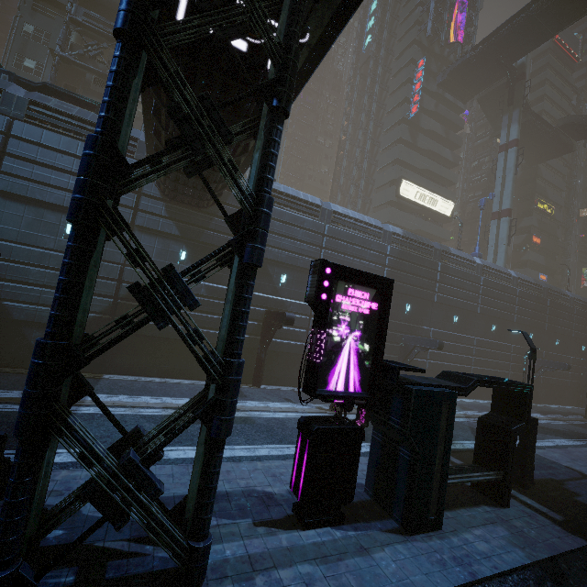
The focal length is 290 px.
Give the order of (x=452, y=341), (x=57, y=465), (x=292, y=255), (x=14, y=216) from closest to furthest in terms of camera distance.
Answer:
(x=57, y=465) → (x=14, y=216) → (x=292, y=255) → (x=452, y=341)

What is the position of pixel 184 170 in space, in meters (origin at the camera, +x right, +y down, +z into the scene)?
(-2.17, -2.46, 5.86)

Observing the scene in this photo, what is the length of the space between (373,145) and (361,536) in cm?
4948

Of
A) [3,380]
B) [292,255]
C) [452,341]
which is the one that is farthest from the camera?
[452,341]

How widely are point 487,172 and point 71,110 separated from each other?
58.4 metres

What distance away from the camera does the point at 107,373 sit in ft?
52.6

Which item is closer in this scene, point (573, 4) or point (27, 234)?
point (27, 234)

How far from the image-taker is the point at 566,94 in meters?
54.5

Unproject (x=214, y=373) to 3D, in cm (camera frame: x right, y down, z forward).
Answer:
(-134, 136, 496)

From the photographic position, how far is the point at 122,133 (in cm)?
477

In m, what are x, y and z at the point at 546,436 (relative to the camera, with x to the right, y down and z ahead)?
(16.18, 9.13, 18.80)

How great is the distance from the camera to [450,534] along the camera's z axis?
23.9 ft

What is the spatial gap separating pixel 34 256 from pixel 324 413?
658 inches

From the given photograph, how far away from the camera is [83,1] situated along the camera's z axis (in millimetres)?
26938

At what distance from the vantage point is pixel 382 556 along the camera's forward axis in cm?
616

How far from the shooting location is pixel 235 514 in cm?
668

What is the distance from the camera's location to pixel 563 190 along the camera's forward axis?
176ft

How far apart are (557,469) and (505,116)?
42.6m

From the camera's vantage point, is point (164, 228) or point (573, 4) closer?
point (164, 228)

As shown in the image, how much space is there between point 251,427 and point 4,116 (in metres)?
18.7

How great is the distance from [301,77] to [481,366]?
2997cm

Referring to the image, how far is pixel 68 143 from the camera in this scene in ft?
49.9

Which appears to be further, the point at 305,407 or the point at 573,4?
the point at 573,4
